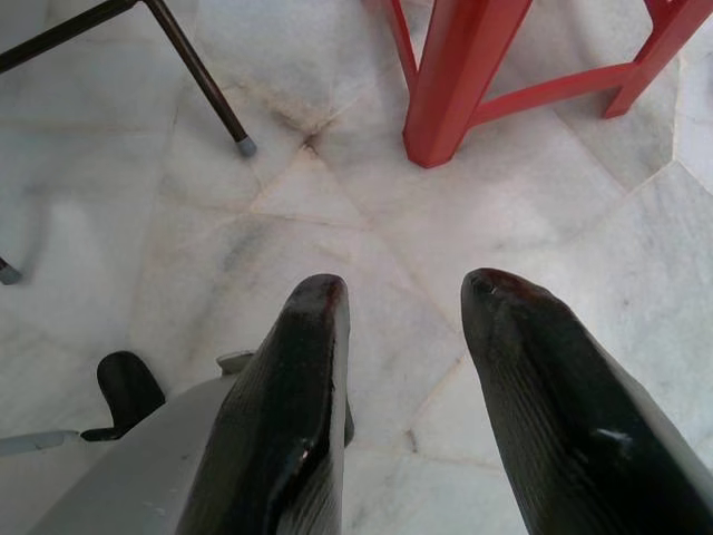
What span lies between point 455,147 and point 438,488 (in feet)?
1.557

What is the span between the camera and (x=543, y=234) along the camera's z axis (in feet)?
2.183

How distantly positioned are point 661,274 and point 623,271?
0.054 metres

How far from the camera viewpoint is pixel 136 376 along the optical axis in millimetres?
635

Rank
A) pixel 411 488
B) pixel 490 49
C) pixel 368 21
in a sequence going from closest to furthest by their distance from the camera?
pixel 490 49, pixel 411 488, pixel 368 21

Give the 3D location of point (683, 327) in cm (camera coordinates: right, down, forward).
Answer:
(46.4, 8.6, 64.3)

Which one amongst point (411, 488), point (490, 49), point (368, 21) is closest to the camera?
point (490, 49)

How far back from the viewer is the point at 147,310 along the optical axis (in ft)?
2.194

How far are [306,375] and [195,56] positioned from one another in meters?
0.655

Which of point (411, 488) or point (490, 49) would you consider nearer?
point (490, 49)

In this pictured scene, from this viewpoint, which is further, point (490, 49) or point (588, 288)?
point (588, 288)

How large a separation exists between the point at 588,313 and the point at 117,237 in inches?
27.94

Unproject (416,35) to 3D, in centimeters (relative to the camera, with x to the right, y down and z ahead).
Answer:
(9.0, -35.9, 69.7)

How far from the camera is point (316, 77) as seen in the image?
706 millimetres

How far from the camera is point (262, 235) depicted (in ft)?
2.218

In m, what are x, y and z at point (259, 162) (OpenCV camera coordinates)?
(-0.152, -0.159, 0.691)

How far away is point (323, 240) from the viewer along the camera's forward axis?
672 mm

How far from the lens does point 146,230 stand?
686 millimetres

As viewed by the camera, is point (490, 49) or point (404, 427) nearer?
point (490, 49)

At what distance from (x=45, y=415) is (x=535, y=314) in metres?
0.789

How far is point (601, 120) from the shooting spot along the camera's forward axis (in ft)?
2.244

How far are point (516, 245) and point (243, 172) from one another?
42.4 cm

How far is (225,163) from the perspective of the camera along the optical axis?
0.693 m
